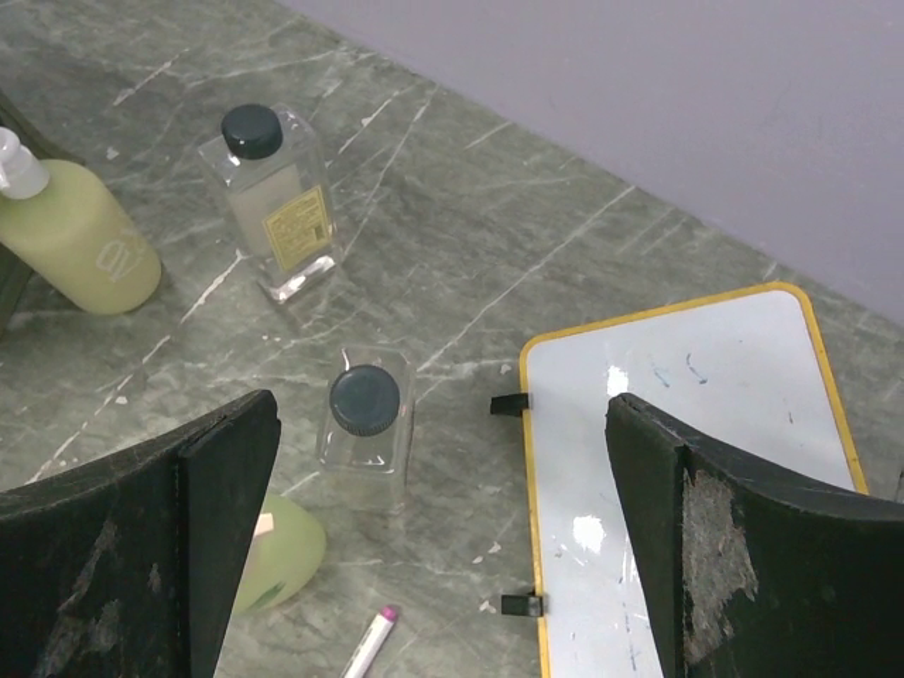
[request] How far must I translate sideways so my jaws align with the black cap at <252, 133>?
[A] left by 5.0 inches
[B] right by 5.0 inches
[reply] A
[request] After a 4 inches push forward along its pointing axis, is the end effector still shy of the black cap at <252, 133>?
[A] Yes
[B] No
[reply] A
[request] Is 29 inches more than the distance from the fingertips to the white cap at <23, 175>?
[A] Yes
[B] No
[reply] A
